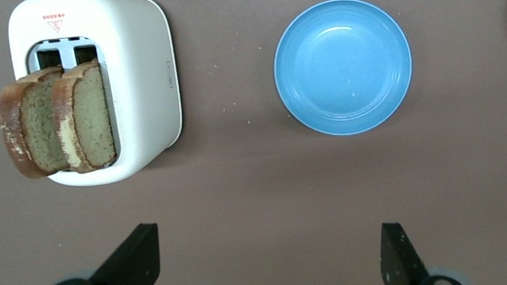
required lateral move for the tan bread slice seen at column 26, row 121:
left
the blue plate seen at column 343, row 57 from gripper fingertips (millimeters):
418
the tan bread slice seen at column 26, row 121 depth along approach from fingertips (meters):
0.192
